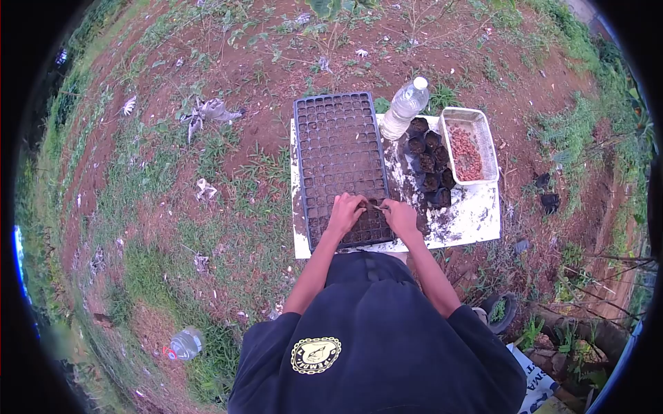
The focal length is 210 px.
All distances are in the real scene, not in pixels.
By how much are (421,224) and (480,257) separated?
1.056 m

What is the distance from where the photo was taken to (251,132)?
142.4 centimetres

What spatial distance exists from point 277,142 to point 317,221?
0.985m

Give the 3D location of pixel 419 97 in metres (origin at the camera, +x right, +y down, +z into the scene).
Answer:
(0.200, -0.278, 0.450)

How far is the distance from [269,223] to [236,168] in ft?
1.609

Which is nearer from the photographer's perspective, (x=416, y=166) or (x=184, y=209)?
(x=416, y=166)

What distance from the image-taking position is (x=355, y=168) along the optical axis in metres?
0.664

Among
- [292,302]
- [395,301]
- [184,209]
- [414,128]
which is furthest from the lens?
[184,209]

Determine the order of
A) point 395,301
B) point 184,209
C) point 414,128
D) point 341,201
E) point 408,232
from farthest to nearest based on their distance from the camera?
point 184,209 → point 414,128 → point 341,201 → point 408,232 → point 395,301

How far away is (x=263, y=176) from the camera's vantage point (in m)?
1.433

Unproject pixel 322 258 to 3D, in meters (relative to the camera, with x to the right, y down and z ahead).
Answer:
(-0.042, 0.119, 0.498)

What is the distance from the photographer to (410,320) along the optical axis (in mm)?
290

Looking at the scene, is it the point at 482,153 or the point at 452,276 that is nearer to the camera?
the point at 482,153

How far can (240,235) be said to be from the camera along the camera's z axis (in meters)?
1.414

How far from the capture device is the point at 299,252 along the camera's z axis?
0.693m

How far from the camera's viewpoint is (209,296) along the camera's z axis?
144.4 cm

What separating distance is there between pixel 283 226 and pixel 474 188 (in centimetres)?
118.3

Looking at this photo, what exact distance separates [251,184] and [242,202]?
15.2cm

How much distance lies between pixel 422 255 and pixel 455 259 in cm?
111.0

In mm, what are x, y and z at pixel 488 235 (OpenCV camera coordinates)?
(609, 111, 706)

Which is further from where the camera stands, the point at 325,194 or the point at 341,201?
the point at 325,194

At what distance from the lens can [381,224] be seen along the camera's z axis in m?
0.661

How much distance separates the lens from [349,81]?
1.396 m
